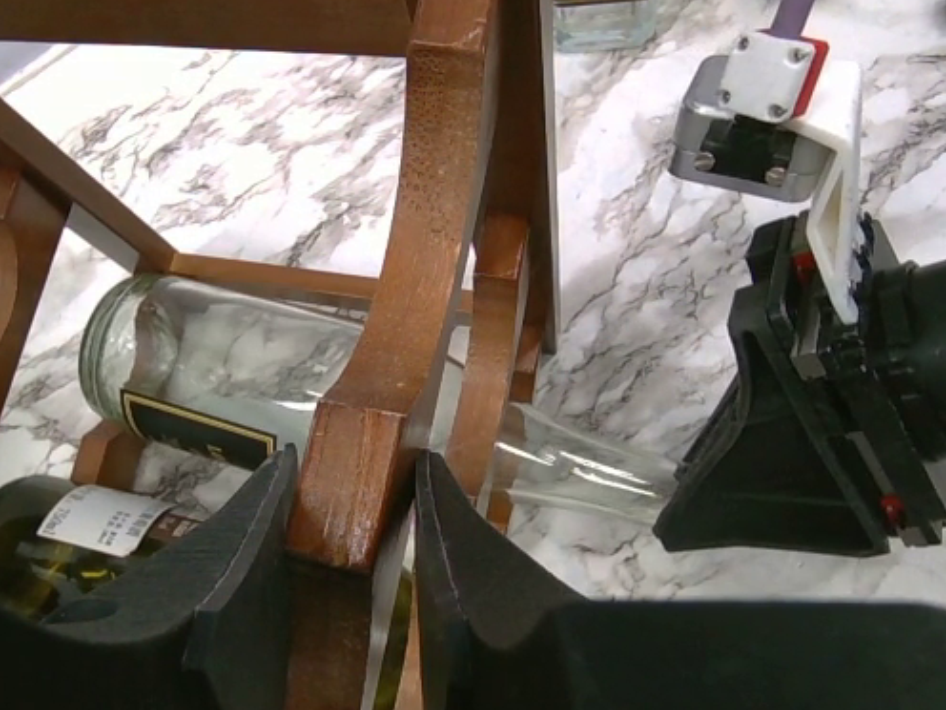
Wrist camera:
Q: Is the wine bottle seen at (208, 371) closer to the camera than the rack seen at (454, 2)? Answer closer if so, farther if not. Answer in JSON.
A: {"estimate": "farther"}
Q: in this photo, which way does the wine bottle seen at (208, 371) have to slide to end up at the rack seen at (454, 2): right or left? Answer in JSON.
A: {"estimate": "right"}
Q: To land on the wine bottle seen at (208, 371), should the rack seen at (454, 2) move up or down on screen? Answer in JSON.
A: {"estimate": "down"}
